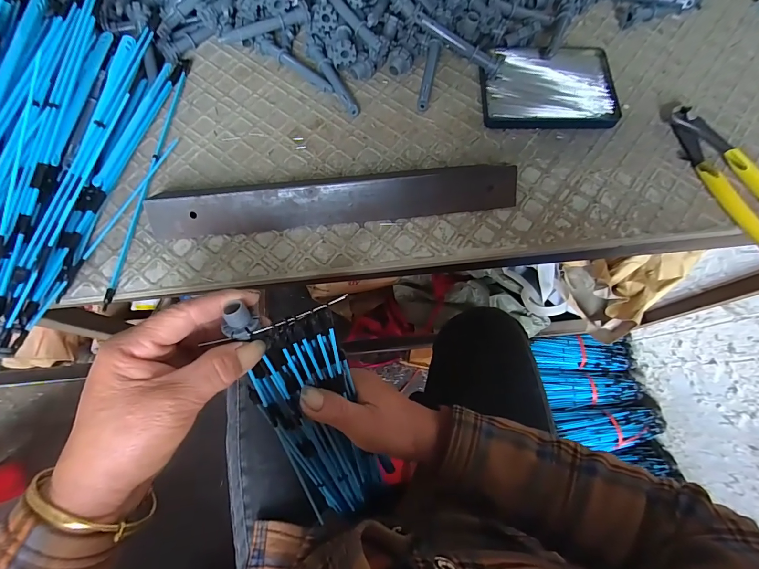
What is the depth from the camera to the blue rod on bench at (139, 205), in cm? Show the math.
Opposite edges: (185, 71), (104, 309)
True size parallel to the image plane ≈ 23.2 cm
Size in the image = √((185 - 104)² + (309 - 71)²) = 251 px
Focal length ≈ 360 px
Depth = focal length · true size / size in the image = 360 · 23.2 / 251 = 33.3 cm
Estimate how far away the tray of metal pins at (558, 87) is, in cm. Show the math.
Opposite edges: (480, 87), (614, 87)
True size parallel to the image plane ≈ 13.5 cm
Size in the image = 614 - 480 = 134 px
Depth = focal length · true size / size in the image = 360 · 13.5 / 134 = 36.3 cm
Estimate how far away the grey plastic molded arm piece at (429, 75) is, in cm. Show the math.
Opposite edges: (436, 39), (422, 112)
True size parallel to the image plane ≈ 7.4 cm
Size in the image = √((436 - 422)² + (112 - 39)²) = 74 px
Depth = focal length · true size / size in the image = 360 · 7.4 / 74 = 36.0 cm
